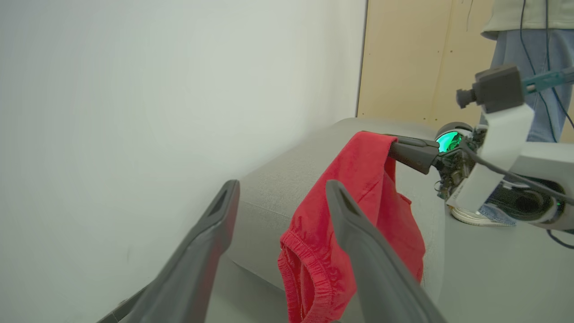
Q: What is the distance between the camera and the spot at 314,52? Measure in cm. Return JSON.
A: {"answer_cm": 119.4}
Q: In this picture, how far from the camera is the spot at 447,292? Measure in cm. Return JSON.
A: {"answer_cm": 67.5}
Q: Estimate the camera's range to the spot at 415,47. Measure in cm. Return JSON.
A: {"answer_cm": 140.4}
